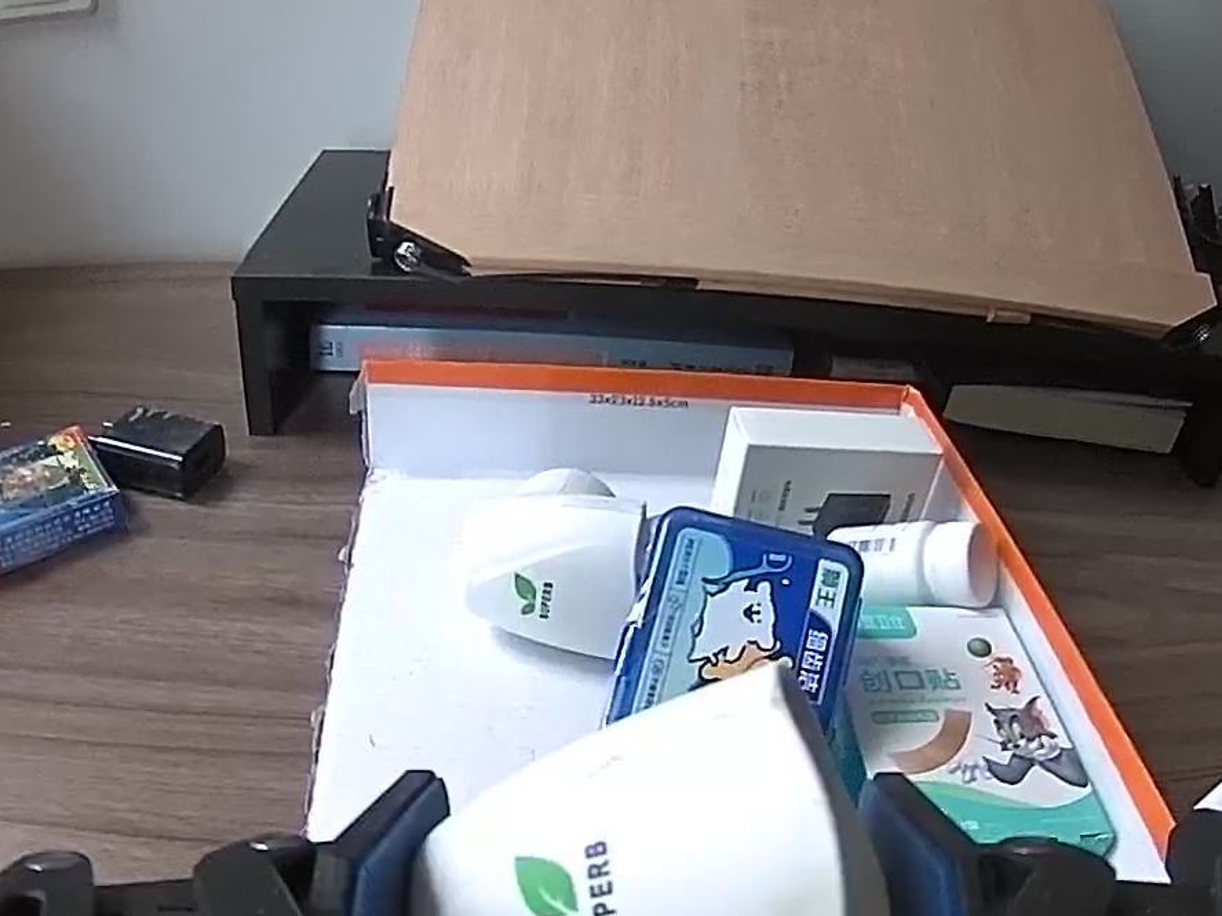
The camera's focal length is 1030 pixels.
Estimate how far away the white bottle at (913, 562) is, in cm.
35.6
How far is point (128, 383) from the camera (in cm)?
45.9
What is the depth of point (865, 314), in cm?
42.1
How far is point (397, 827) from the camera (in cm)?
12.2
